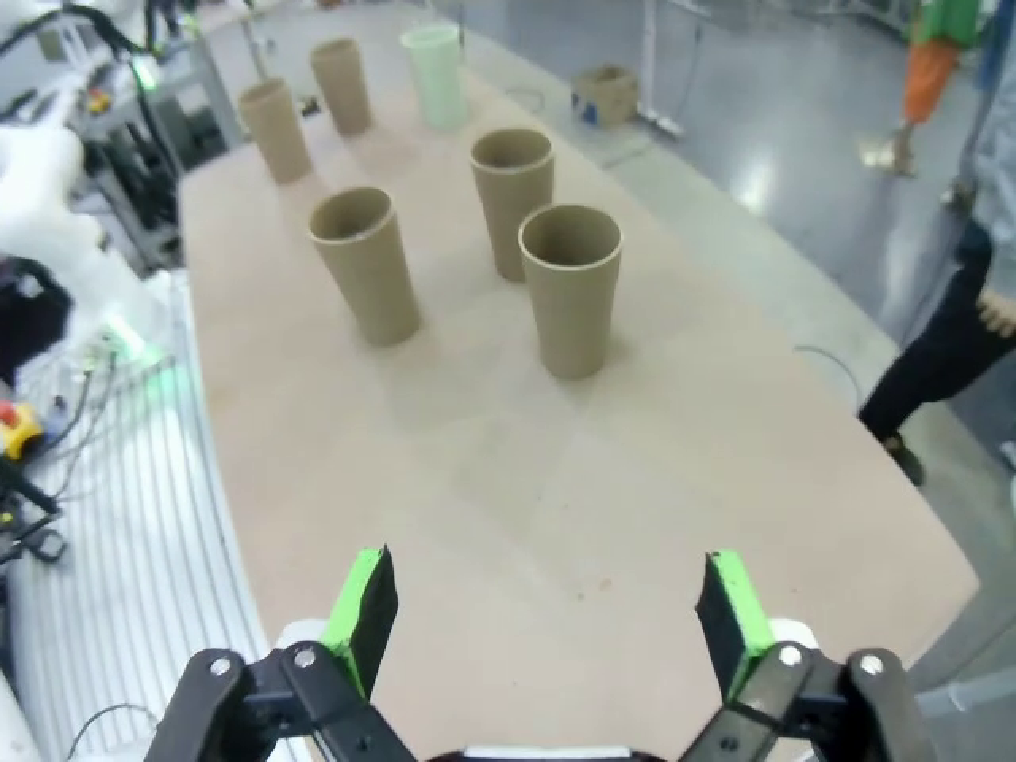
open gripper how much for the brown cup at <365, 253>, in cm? approx. 7.1 cm
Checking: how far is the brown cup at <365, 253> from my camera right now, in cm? approx. 49.7 cm
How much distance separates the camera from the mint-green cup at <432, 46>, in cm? approx. 73.3 cm
